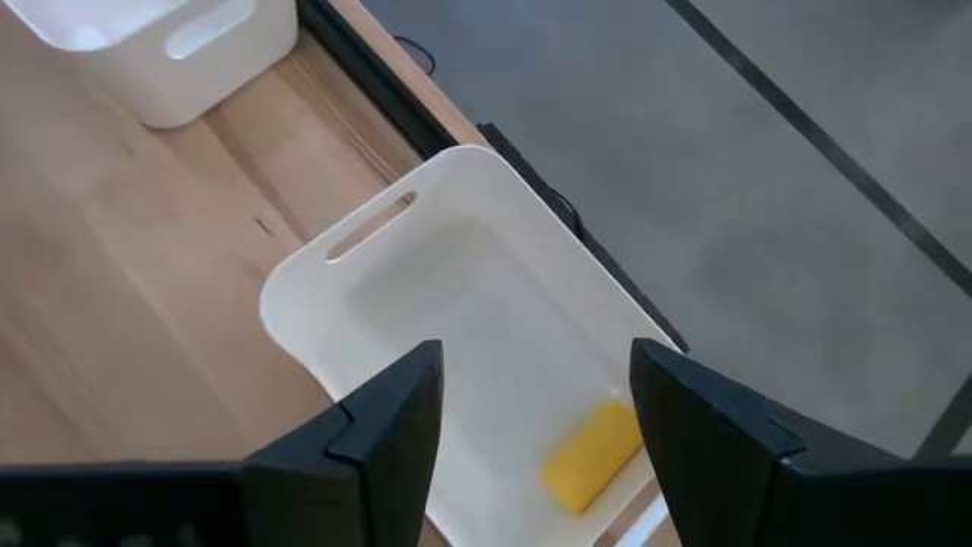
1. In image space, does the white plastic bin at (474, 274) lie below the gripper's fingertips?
No.
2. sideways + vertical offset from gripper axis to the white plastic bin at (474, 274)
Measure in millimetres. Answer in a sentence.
To line the gripper up with the white plastic bin at (474, 274) in its own frame, it should move 25 mm left and 55 mm down.
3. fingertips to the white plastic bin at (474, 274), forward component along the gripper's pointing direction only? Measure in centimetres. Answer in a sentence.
The approach-axis offset between the TCP and the white plastic bin at (474, 274) is 19.9 cm.
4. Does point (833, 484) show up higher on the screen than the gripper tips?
No.
